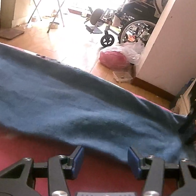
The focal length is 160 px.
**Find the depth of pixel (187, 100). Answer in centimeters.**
95.7 centimeters

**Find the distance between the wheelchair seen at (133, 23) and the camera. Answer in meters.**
1.378 meters

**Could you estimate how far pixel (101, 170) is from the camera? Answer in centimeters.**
18.0 centimeters

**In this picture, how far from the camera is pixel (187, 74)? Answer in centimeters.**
109.2 centimeters

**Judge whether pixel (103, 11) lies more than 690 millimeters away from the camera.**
yes

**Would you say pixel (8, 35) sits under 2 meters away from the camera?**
yes

